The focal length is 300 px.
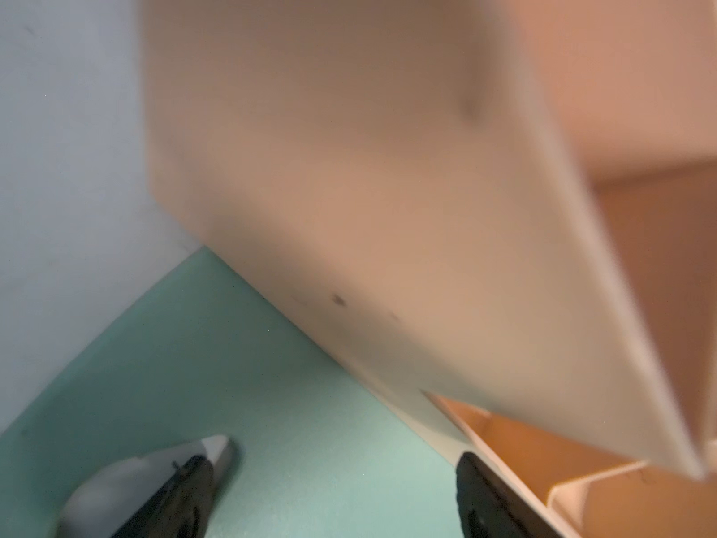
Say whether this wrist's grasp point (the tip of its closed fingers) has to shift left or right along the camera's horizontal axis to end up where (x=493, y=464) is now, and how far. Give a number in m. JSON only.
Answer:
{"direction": "right", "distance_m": 0.047}

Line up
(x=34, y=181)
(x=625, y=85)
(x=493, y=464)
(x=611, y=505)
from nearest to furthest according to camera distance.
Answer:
(x=34, y=181) → (x=493, y=464) → (x=625, y=85) → (x=611, y=505)

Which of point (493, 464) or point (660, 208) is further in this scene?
point (660, 208)

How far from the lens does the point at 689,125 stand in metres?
0.115

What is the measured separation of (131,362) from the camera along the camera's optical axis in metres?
0.078

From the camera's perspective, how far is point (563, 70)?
0.118m

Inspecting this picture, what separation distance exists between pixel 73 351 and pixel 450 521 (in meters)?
0.161

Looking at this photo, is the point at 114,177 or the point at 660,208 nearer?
the point at 114,177

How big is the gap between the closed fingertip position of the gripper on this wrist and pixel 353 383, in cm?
2.7

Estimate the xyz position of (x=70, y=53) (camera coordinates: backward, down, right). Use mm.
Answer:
(-77, -54, -77)

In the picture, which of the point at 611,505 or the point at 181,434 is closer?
the point at 181,434

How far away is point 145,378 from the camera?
79 millimetres

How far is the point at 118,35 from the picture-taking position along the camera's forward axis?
0.083 metres

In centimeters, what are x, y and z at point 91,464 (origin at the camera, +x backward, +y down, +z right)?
(-7.1, 4.7, -6.9)

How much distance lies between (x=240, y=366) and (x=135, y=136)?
0.071 meters

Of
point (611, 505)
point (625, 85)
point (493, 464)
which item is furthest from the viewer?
point (611, 505)

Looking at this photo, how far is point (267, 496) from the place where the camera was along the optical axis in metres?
0.095

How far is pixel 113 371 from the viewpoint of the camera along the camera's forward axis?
75 mm

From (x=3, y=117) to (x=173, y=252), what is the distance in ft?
0.154

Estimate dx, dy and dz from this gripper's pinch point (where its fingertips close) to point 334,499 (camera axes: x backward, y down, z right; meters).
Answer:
(-0.015, 0.026, -0.002)

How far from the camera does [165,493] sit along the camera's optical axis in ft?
0.229

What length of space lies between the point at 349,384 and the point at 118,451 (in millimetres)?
74

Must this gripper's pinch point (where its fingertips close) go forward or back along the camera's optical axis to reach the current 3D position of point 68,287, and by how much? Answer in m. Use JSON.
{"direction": "back", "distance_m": 0.019}

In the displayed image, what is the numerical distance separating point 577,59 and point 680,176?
2.22 inches

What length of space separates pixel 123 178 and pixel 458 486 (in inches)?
5.10

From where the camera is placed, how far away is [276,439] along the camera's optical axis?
0.098 metres

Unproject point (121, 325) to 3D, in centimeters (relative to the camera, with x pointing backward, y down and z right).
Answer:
(-7.9, 1.5, -6.6)
